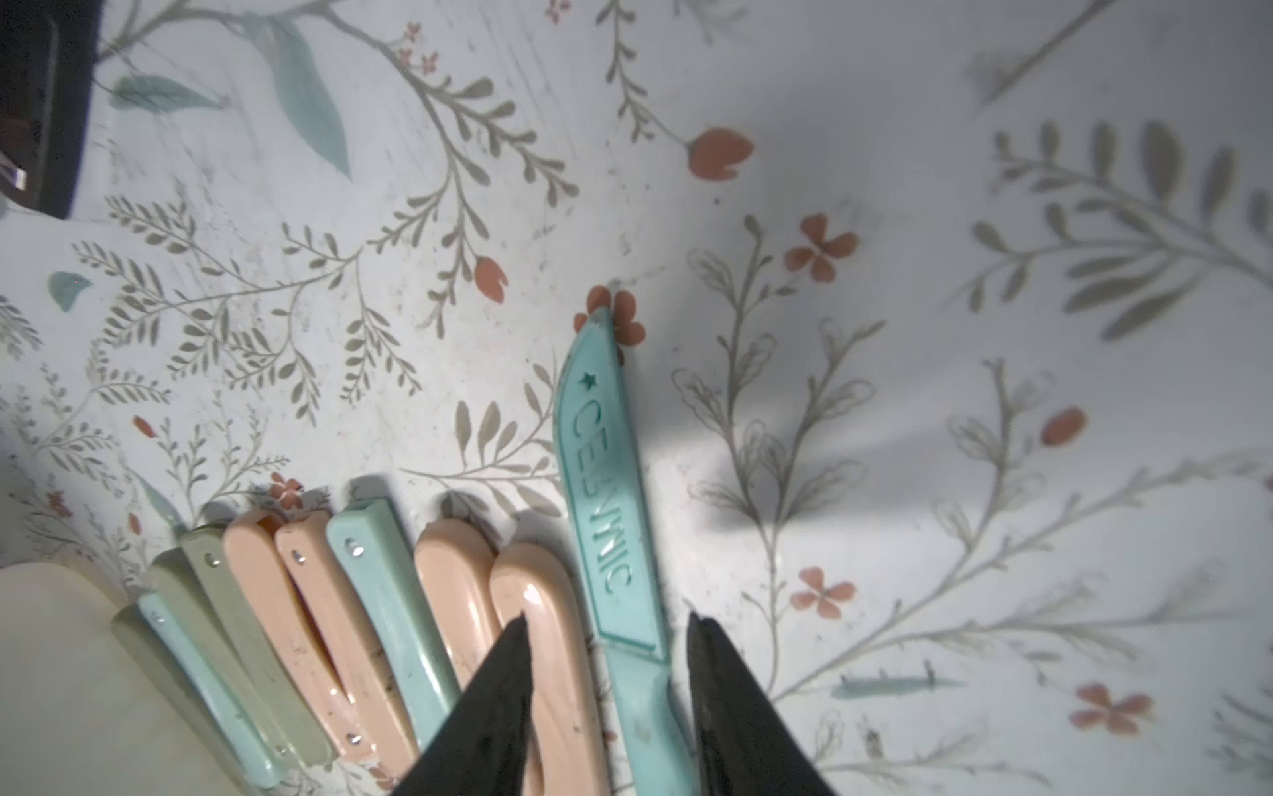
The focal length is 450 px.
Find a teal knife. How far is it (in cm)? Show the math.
Location: (606, 497)
Opposite edges: (580, 564), (653, 551)
Size in pixels = sqrt((653 - 580)^2 + (564 - 551)^2) = 74 px
Real size ≈ 2.0 cm
Depth = focal length * real size / size in pixels = 450 * 2.0 / 74 = 12.2 cm
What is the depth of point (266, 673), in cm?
17.1
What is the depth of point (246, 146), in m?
0.118
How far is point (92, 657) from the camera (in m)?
0.187
